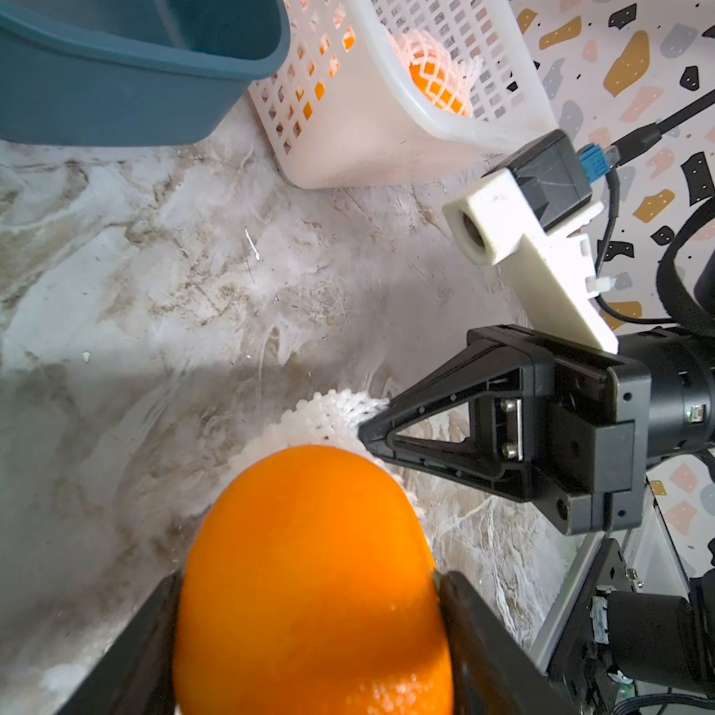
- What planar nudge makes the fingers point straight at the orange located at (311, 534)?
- 1 millimeter right, 21 millimeters up
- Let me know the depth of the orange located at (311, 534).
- Approximately 83 millimeters
